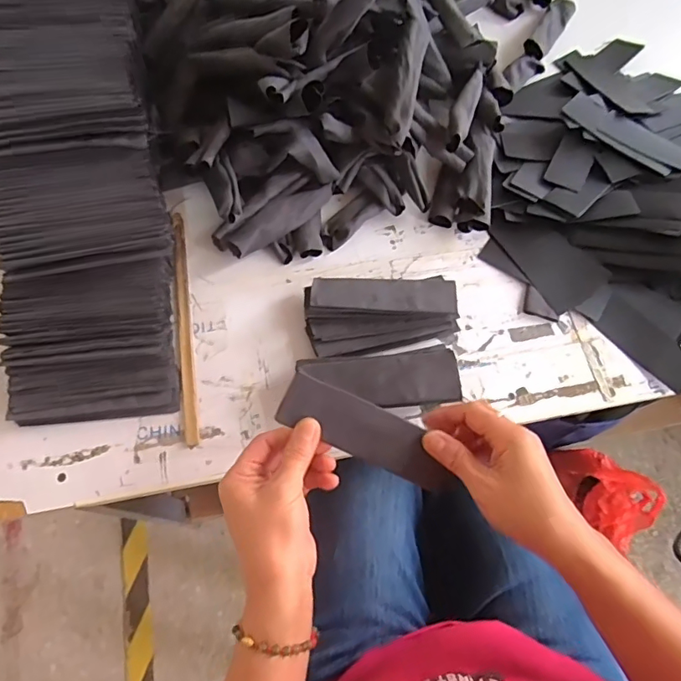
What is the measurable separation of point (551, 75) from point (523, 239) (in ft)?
0.969

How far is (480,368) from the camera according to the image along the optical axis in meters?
0.537

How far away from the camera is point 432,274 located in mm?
580

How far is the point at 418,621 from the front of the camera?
0.512 m

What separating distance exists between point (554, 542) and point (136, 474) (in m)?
0.366

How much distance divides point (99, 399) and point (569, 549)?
0.429m

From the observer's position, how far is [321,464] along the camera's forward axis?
405 millimetres

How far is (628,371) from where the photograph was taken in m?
0.546

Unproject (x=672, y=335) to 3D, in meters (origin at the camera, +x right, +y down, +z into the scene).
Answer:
(0.359, -0.005, 0.541)

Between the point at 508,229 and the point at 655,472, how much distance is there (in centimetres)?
104.8

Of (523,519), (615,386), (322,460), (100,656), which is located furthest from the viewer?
(100,656)

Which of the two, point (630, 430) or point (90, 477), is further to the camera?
point (630, 430)

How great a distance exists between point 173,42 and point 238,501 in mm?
537

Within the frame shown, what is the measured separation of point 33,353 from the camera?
0.482 m

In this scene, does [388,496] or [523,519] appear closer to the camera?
[523,519]

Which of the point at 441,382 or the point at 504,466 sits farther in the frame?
the point at 441,382

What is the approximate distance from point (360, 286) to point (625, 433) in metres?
1.109

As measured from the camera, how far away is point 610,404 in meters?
0.526

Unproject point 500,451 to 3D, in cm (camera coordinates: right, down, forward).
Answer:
(11.9, 8.3, 37.1)

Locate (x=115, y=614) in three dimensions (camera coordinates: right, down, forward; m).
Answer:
(-0.496, 0.603, 1.099)

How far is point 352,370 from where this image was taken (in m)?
0.482

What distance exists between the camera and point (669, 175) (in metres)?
0.592

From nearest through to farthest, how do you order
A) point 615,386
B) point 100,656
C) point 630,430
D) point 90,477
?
point 90,477 < point 615,386 < point 100,656 < point 630,430
